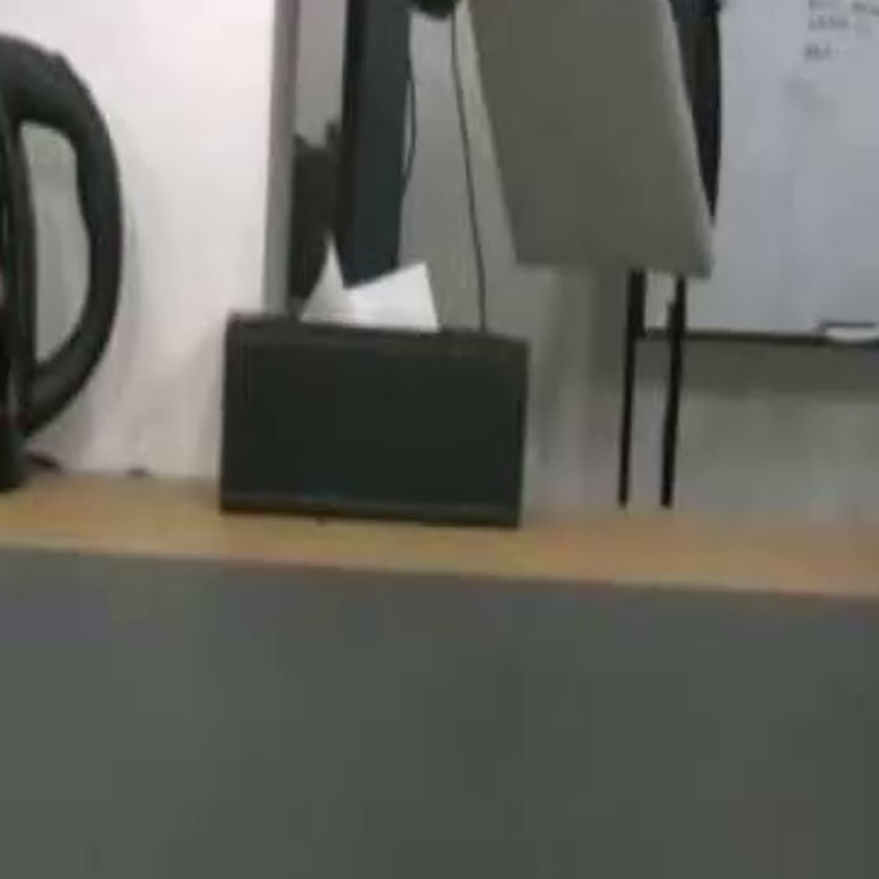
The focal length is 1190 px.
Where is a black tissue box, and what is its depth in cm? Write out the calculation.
Location: (346, 421)
Opposite edges: (224, 413), (525, 431)
Apparent span = √((525 - 224)² + (431 - 413)²) = 302 px
True span ≈ 19.6 cm
Depth = focal length · true span / apparent span = 1190 · 19.6 / 302 = 77.2 cm
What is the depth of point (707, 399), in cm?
313.1
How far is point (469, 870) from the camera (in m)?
0.318
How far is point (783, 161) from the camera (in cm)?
283.2
